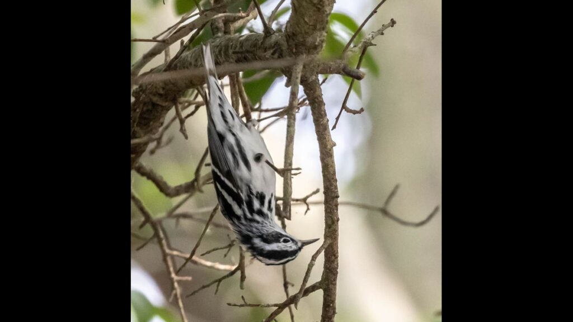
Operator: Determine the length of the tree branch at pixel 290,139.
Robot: Approx. 7.5 cm
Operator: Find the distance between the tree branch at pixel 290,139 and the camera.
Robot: Approx. 39.1 cm
